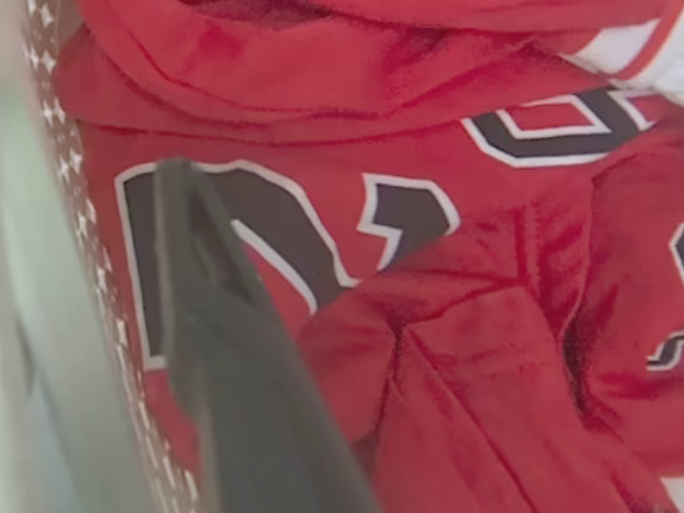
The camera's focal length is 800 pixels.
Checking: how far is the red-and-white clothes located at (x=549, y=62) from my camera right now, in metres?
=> about 0.240 m
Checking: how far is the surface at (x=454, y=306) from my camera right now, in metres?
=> about 0.235 m
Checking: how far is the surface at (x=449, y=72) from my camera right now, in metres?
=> about 0.230 m
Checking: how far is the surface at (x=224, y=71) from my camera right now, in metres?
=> about 0.211 m
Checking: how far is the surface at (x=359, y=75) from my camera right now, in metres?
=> about 0.222 m
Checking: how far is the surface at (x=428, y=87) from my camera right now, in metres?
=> about 0.230 m
